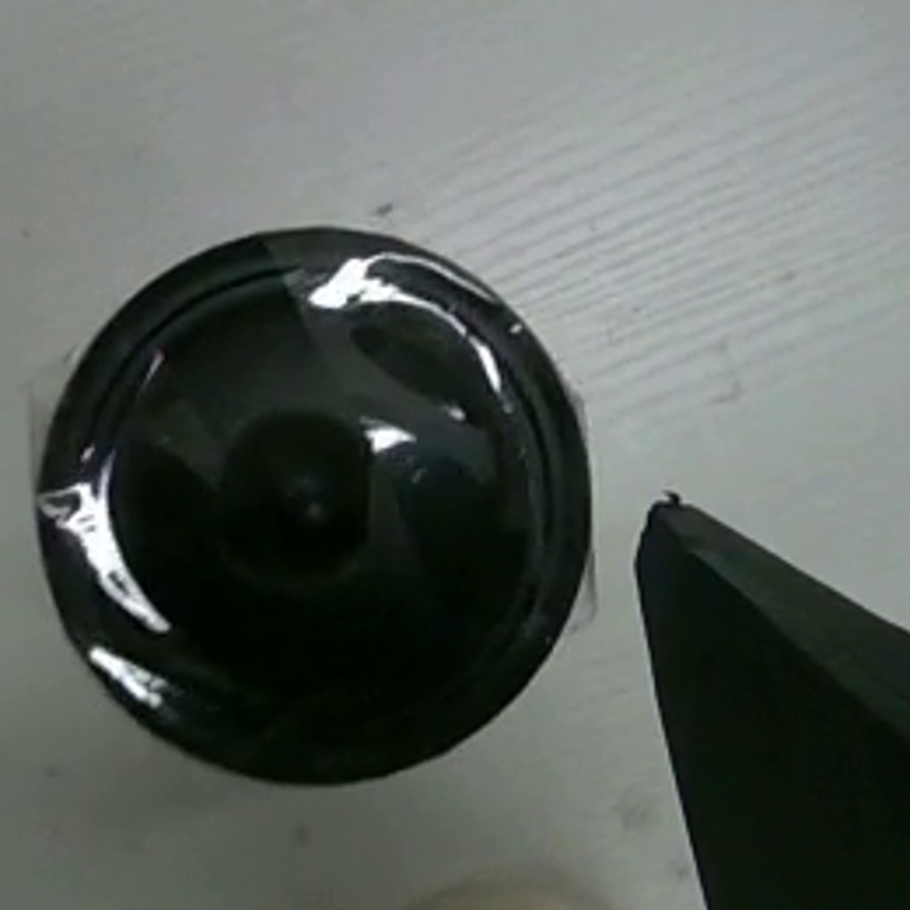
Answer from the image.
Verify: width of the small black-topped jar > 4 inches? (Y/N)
N

